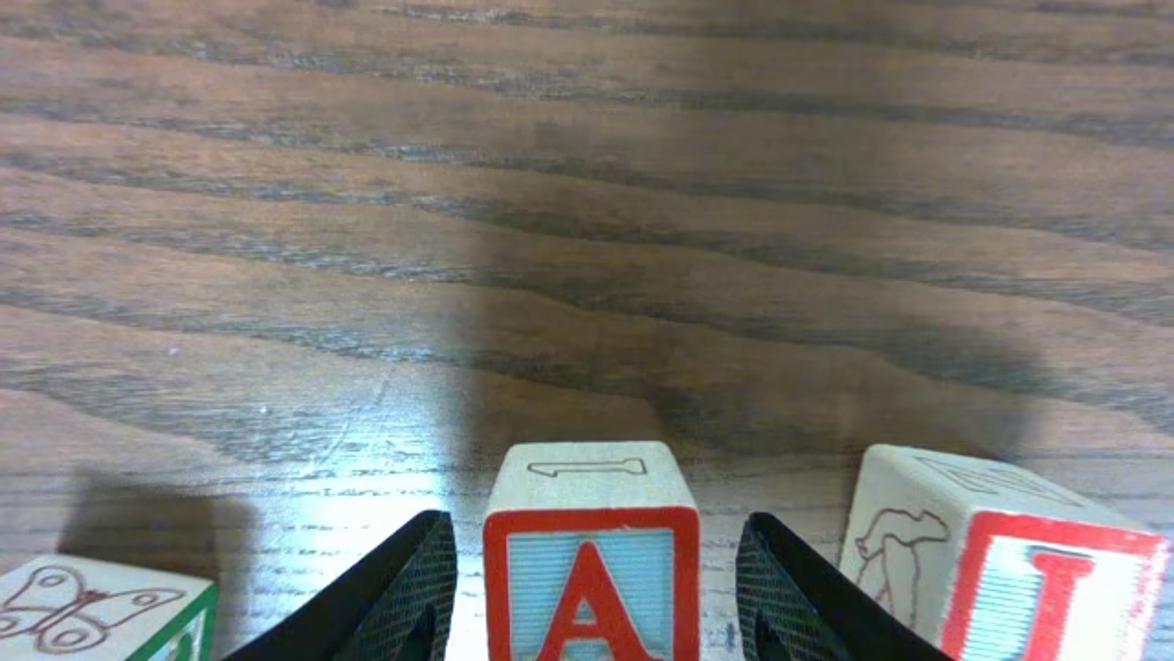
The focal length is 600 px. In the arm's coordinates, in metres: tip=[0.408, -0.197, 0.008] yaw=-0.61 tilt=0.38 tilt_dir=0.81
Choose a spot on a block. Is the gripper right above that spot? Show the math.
Block: pixel (591, 559)
Spot straight below the gripper: (585, 541)
Gap right in the picture ≈ 0.001 m
Gap up in the picture ≈ 0.004 m
Picture right, in the arm's axes = (cos(yaw), sin(yaw)) = (cos(-0.61), sin(-0.61)) = (0.820, -0.573)
Picture up, in the arm's axes = (-sin(yaw), cos(yaw)) = (0.573, 0.820)
Move = gap right × picture right + gap up × picture up = 0.001 × (0.820, -0.573) + 0.004 × (0.573, 0.820) = (0.003, 0.003) m
Target = tip + move = (0.408, -0.197) + (0.003, 0.003) = (0.411, -0.194) m
Distance to move = √(0.003² + 0.003²) = 0.004 m
Lined up (within 0.02 m)? 0.004 < 0.02, so yes
